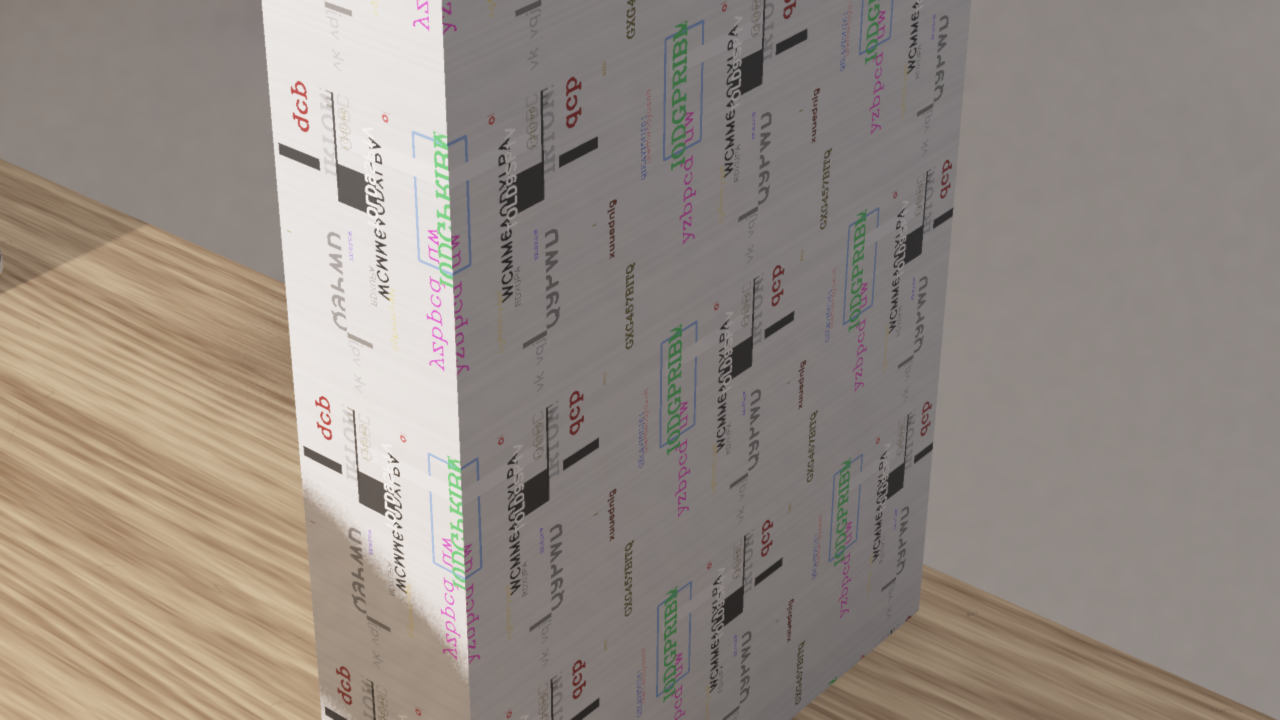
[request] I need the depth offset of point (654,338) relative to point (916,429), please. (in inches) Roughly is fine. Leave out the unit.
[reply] -5
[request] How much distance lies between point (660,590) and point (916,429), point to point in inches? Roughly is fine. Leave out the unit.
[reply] 5
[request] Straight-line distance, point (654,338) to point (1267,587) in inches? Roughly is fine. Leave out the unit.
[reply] 55
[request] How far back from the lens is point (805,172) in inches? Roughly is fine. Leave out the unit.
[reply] 23
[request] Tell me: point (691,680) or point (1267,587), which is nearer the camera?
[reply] point (691,680)
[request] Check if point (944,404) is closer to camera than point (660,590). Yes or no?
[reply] No
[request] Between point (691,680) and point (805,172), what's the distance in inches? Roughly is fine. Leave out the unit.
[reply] 6
